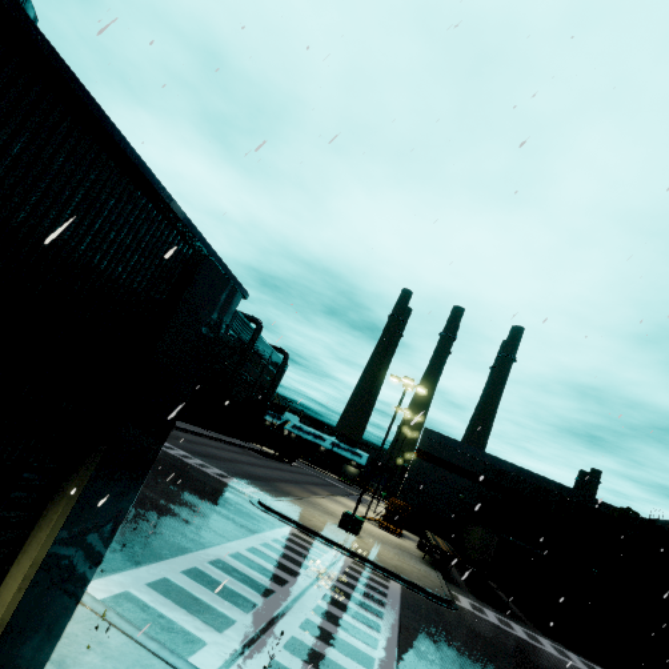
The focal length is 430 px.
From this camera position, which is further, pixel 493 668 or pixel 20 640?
pixel 493 668

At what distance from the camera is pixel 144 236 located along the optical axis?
12.7 feet

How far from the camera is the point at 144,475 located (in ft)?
15.3

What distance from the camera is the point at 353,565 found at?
1831cm

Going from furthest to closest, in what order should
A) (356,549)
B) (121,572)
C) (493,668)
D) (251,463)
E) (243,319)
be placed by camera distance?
(243,319), (251,463), (356,549), (493,668), (121,572)

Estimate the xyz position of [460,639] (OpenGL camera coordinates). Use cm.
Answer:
(449, -1098, -1465)

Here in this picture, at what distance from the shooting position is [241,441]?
64820 millimetres

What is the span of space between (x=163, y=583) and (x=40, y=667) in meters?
5.01

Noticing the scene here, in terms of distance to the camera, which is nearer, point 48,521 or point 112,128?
point 112,128

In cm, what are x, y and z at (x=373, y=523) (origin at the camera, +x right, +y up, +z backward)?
(343, -1688, -3671)

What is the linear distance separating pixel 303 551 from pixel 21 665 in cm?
1423

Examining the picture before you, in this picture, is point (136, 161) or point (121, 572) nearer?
point (136, 161)

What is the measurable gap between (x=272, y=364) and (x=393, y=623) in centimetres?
5764

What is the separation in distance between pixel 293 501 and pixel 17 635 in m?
24.9

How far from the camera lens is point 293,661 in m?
7.94

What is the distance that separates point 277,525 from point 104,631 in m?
14.2

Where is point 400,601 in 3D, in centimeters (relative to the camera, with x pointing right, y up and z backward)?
(254, -1044, -1593)

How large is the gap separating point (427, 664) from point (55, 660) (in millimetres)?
9708

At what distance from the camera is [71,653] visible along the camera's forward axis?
513 centimetres

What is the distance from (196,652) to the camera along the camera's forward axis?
6.82 meters

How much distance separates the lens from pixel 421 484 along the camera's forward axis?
1773 inches

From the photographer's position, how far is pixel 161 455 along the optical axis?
2354 centimetres

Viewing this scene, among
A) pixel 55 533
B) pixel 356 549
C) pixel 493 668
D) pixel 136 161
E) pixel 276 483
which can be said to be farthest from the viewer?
pixel 276 483
